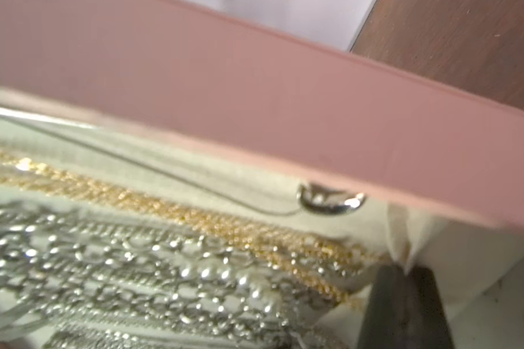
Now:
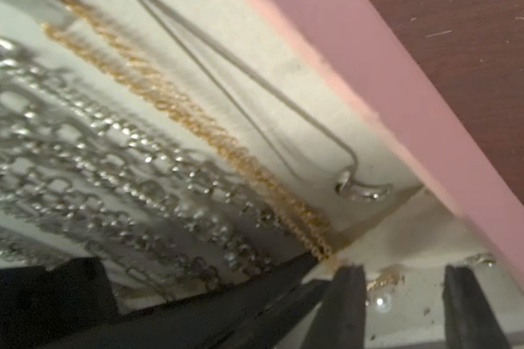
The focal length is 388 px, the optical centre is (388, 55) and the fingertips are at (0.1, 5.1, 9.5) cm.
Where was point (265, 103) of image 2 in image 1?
[171, 152]
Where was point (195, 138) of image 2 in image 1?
[156, 217]
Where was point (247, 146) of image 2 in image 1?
[201, 205]
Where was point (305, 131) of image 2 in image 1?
[229, 164]
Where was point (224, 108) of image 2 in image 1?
[147, 177]
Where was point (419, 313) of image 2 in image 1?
[519, 322]
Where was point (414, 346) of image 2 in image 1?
out of view
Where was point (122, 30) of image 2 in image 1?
[18, 148]
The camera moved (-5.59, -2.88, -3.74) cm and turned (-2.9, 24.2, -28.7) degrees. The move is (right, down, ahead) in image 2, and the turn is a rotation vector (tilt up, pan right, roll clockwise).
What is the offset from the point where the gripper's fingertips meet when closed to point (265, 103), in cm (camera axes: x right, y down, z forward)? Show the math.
Same point in image 1: (171, 152)
Lens distortion: small
With the camera's turn undone = (171, 152) rotated by (2.9, -24.2, 28.7) degrees = (-156, -51)
Disparity in x = -156 - 265 = -421 px
Pixels from centre = -156 - 388 = -544 px
Depth = (focal length * move right - pixels from centre * move ahead) / disparity = (388 * (-5.59) - (-544) * (-3.74)) / (-421) = (-2168.92 - 2034.56) / (-421) = -4203.48 / (-421) = 10.0 cm
Right of the camera = (x - centre x) * depth / focal length = (265 - 388) * 10.0 / 388 = -3.2 cm
Down from the camera = (y - centre y) * depth / focal length = (103 - 55) * 10.0 / 388 = 1.2 cm
Offset = (right, down, depth) - fingertips = (-3.2, 1.2, 10.0) - (0.1, 5.1, 9.5) = (-3.3, -3.9, 0.5) cm
Between the fingers? no
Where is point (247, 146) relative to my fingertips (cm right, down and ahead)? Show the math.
Same point in image 1: (201, 205)
Lens distortion: small
With the camera's turn undone = (201, 205) rotated by (2.9, -24.2, 28.7) degrees = (-139, 39)
Disparity in x = -139 - 247 = -386 px
Pixels from centre = -139 - 388 = -527 px
Depth = (focal length * move right - pixels from centre * move ahead) / disparity = (388 * (-5.59) - (-527) * (-3.74)) / (-386) = (-2168.92 - 1970.98) / (-386) = -4139.9 / (-386) = 10.7 cm
Right of the camera = (x - centre x) * depth / focal length = (247 - 388) * 10.7 / 388 = -3.9 cm
Down from the camera = (y - centre y) * depth / focal length = (146 - 55) * 10.7 / 388 = 2.5 cm
Offset = (right, down, depth) - fingertips = (-3.9, 2.5, 10.7) - (0.1, 5.1, 9.5) = (-4.0, -2.6, 1.2) cm
Between the fingers? no
